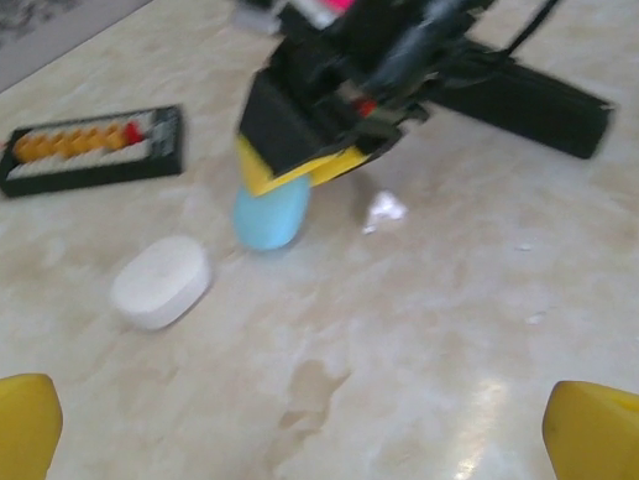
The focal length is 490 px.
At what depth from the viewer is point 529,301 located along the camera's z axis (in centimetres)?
28.0

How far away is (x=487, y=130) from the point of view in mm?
375

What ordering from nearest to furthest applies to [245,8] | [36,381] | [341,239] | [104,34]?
[36,381]
[245,8]
[341,239]
[104,34]

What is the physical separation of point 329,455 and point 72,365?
15.3 cm

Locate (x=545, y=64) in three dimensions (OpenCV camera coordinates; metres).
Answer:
(0.196, -0.152, 0.424)

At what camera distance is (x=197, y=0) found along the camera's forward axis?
1.820 feet

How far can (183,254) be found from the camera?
0.284 meters

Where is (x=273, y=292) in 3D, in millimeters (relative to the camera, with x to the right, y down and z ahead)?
(-28, 32, 294)

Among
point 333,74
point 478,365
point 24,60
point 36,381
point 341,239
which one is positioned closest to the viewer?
point 36,381

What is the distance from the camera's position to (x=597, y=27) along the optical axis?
0.458 meters

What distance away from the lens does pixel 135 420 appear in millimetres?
249

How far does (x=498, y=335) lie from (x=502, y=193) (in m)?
0.109

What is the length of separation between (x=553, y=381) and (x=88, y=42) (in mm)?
536

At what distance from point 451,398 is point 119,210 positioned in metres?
0.253

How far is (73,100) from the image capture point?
0.439m

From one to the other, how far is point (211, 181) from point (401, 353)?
18.7 cm

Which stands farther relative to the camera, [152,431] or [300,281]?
[300,281]

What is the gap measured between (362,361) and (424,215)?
4.40 inches

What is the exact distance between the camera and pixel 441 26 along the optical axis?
0.737 feet

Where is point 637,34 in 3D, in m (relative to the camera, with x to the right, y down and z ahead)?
(0.288, -0.187, 0.445)

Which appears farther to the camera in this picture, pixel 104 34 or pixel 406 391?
pixel 104 34

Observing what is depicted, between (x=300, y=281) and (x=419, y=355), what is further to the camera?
(x=300, y=281)

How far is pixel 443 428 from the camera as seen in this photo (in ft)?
0.783
